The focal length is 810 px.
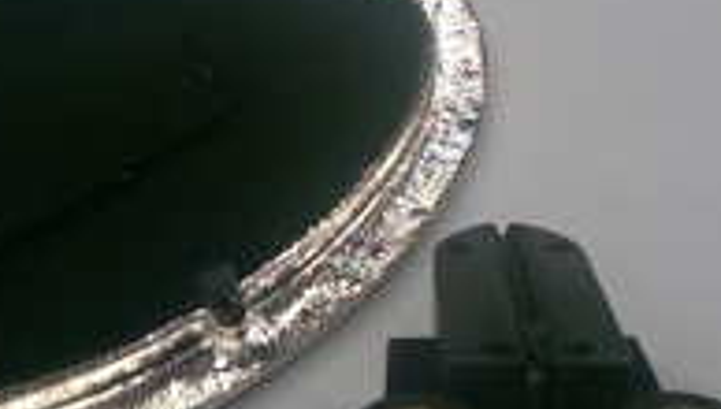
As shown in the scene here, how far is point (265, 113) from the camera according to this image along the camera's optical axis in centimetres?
16.0

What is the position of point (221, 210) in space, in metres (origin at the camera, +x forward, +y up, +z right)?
(0.146, -0.001, -0.024)

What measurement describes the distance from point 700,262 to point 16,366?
0.120 metres

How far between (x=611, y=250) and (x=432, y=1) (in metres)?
0.072

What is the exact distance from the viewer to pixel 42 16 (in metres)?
0.179

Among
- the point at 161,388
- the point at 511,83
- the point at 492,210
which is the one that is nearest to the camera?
the point at 161,388

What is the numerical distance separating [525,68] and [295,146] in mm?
59

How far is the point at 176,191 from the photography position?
0.488 feet

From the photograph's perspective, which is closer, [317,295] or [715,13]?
[317,295]

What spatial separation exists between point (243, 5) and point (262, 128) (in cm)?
3.7

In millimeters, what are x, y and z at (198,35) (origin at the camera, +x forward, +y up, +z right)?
(174, 35, -33)

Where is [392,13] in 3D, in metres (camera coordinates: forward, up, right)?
(0.178, 0.042, 0.007)

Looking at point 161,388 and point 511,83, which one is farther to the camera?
point 511,83

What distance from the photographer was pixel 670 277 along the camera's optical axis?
146 mm

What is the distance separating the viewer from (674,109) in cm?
17.2

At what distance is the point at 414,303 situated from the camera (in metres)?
0.145

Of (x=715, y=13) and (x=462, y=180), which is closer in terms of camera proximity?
(x=462, y=180)

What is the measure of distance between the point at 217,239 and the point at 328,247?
0.019m

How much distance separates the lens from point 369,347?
14.0 cm

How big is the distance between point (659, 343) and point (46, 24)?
5.48 inches

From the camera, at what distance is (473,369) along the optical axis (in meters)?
0.073

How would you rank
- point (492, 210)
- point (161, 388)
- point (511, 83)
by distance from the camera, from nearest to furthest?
1. point (161, 388)
2. point (492, 210)
3. point (511, 83)

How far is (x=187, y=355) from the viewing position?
0.432 ft
